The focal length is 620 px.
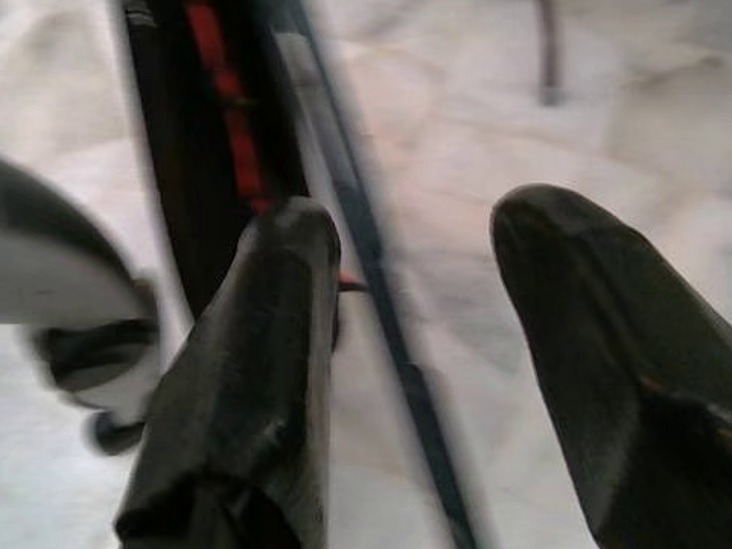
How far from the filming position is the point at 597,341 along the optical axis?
0.225 feet

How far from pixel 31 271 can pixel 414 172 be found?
0.67 meters

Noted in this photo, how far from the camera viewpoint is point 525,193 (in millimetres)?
100

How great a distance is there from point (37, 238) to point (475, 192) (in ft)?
2.27

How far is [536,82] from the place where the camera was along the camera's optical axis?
1024 millimetres

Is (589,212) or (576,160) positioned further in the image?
(576,160)

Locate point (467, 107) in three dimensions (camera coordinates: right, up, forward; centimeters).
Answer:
(16.8, 27.7, 99.4)

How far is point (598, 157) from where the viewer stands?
0.96 meters

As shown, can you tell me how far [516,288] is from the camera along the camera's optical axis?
0.09 m

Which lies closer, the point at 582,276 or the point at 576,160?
the point at 582,276

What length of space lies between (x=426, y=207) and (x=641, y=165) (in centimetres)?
35.5

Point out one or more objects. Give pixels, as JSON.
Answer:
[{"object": "bar", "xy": [381, 292]}]

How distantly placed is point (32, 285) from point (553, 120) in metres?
0.85

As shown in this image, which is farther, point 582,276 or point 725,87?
point 725,87

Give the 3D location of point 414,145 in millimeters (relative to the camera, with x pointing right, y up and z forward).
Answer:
(77, 205, 954)

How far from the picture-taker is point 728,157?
3.198 feet

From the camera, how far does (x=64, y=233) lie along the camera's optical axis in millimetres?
357

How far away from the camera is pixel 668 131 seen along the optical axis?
99.0 centimetres
